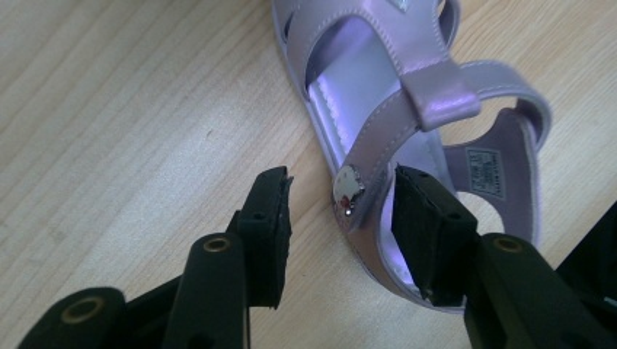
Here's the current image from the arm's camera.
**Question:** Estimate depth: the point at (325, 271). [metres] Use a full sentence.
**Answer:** Looking through the camera, the point at (325, 271) is about 0.154 m away.

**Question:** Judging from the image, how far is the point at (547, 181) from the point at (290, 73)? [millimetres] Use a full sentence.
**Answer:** The straight-line distance between the point at (547, 181) and the point at (290, 73) is 139 mm.

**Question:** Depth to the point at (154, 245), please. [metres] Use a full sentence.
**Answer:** Measured from the camera, the point at (154, 245) is 0.150 m away.

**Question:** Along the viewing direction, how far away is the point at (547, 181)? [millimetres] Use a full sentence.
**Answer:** In this image, the depth of the point at (547, 181) is roughly 157 mm.

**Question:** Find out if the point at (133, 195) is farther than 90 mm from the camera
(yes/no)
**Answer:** yes

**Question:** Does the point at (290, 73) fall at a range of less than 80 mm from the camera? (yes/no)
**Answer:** no

